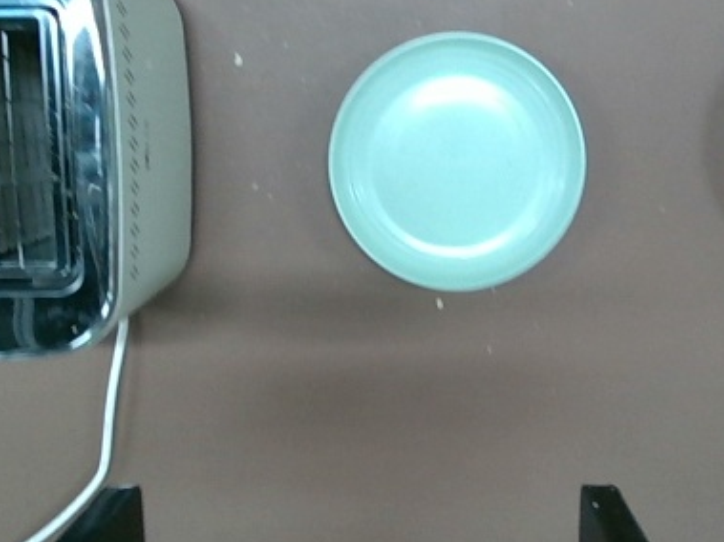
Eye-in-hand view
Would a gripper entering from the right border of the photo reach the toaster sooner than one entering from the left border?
No

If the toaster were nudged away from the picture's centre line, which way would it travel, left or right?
Left

